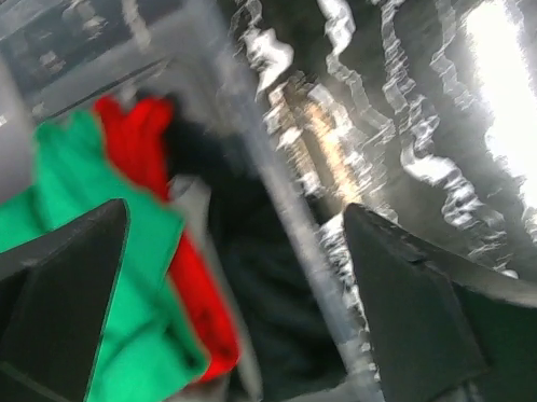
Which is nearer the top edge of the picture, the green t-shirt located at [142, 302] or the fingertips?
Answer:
The fingertips.
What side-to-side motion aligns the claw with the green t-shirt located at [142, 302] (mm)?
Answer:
58 mm left.
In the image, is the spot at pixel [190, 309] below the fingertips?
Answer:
Yep.
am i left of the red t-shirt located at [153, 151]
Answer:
Nope.
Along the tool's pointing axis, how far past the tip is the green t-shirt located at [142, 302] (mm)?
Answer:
~15 mm.
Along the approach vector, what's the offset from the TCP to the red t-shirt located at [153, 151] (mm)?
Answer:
~112 mm.
